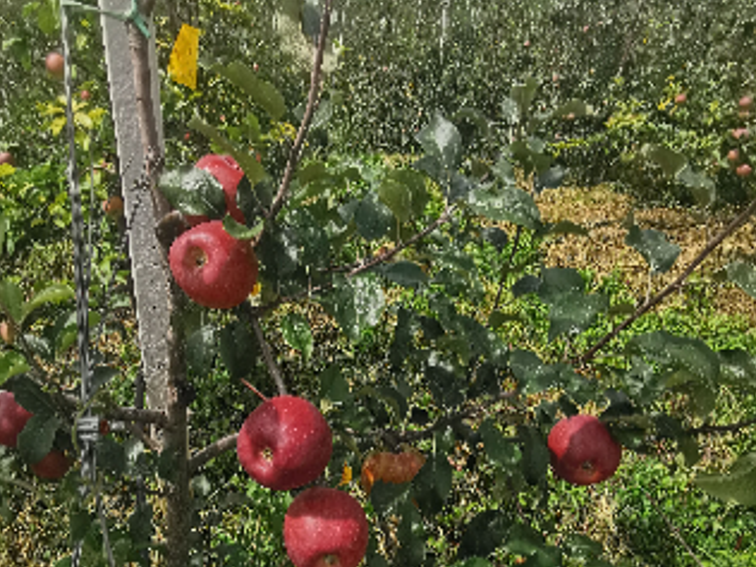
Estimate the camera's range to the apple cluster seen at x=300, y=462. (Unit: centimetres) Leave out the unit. 72
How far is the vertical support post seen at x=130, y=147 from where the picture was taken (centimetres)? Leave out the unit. 122
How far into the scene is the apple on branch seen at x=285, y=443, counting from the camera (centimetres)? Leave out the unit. 71
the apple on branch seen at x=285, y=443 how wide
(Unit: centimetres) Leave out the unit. 8
